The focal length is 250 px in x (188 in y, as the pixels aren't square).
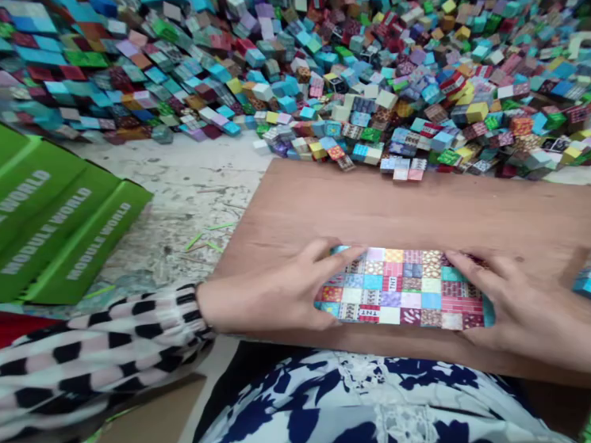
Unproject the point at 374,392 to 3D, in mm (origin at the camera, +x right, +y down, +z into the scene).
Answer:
(60, 177, 177)

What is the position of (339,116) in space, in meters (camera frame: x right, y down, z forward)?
(0.064, -0.192, 0.357)

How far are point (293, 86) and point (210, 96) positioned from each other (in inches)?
5.19

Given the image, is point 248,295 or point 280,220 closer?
point 248,295

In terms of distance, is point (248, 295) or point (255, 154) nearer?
point (248, 295)

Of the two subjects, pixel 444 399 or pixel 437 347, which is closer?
pixel 444 399

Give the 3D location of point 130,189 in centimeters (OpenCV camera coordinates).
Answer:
(-21.8, -5.7, 42.3)

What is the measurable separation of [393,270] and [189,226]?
0.986 ft

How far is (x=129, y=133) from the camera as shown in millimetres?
532

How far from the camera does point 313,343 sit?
275 millimetres

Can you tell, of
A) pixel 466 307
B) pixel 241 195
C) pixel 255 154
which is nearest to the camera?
pixel 466 307

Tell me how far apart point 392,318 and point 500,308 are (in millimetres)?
97

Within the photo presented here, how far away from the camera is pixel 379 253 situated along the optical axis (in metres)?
0.262

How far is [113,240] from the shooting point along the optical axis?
417mm

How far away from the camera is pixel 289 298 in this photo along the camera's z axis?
20.7 cm

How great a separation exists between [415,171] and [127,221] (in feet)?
1.381

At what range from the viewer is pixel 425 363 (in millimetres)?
198

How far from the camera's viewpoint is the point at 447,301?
0.715 ft

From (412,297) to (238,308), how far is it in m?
0.161

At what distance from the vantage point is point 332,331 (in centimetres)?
26.9

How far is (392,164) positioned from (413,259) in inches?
7.46

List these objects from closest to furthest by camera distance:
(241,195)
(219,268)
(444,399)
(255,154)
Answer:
(444,399) → (219,268) → (241,195) → (255,154)

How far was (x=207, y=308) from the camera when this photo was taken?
196 millimetres
